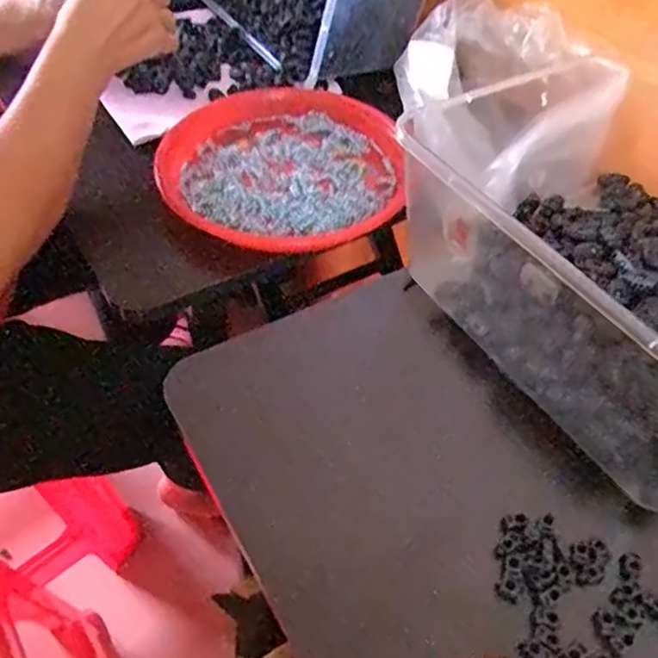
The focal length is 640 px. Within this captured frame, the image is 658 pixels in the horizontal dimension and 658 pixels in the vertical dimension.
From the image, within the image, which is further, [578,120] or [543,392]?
[578,120]

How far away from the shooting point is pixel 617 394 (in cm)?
41.9

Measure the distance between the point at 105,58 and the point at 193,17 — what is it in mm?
322

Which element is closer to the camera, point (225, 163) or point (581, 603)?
point (581, 603)

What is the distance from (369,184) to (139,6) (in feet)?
0.86

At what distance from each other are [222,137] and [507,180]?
293mm

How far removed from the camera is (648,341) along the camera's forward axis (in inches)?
12.54

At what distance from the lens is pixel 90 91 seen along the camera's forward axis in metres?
0.58

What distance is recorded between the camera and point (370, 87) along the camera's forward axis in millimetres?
766

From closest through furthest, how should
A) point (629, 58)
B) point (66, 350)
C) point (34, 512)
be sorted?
1. point (629, 58)
2. point (66, 350)
3. point (34, 512)

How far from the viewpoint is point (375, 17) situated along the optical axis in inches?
27.69

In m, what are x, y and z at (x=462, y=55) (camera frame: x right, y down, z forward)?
(0.146, -0.299, 0.702)

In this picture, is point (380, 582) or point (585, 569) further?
point (380, 582)

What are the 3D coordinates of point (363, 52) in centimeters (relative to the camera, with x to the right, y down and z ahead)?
(3.9, -31.2, 72.7)

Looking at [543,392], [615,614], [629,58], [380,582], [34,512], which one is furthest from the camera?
[34,512]

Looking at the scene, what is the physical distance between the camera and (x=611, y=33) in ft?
1.96

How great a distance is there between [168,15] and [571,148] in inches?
15.53

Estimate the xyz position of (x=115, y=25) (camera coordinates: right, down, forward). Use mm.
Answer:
(-192, -274, 580)

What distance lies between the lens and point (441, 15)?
2.141 feet

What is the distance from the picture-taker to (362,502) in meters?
0.54

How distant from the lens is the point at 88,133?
60.6 cm

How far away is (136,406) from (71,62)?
1.277 feet

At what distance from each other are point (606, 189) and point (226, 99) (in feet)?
1.32
